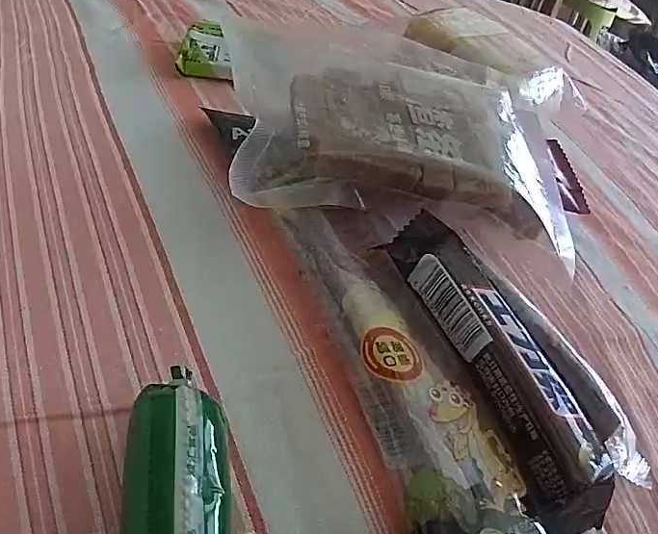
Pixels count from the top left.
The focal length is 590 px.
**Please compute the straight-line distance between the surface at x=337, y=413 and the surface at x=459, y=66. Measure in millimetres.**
Approximately 175 mm.

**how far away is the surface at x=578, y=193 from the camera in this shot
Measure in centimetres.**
Approximately 27.6 cm.

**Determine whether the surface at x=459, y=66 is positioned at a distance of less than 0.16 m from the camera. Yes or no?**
No.

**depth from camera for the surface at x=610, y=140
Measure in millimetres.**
Approximately 417 mm.

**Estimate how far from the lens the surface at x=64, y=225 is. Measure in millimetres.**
Approximately 182 mm.

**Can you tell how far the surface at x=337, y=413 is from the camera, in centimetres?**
Approximately 15.7 cm.

